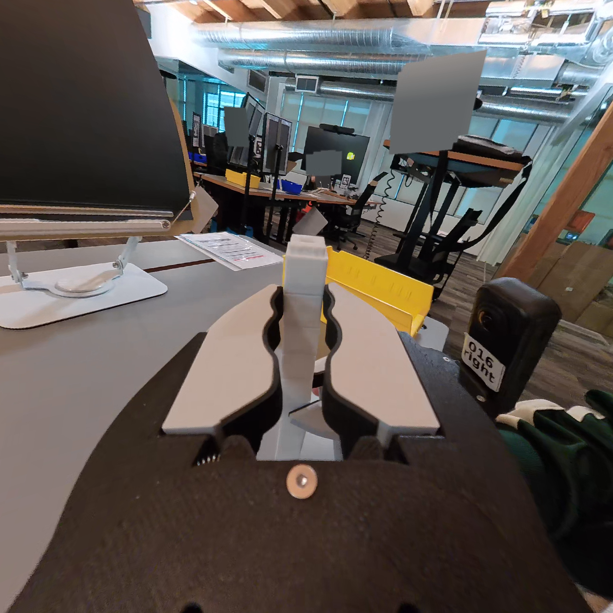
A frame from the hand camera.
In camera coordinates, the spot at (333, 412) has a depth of 0.072 meters.
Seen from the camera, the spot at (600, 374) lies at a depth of 2.276 meters.
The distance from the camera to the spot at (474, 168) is 1.426 meters.
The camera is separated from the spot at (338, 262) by 0.689 meters.
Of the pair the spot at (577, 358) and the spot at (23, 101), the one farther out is the spot at (577, 358).
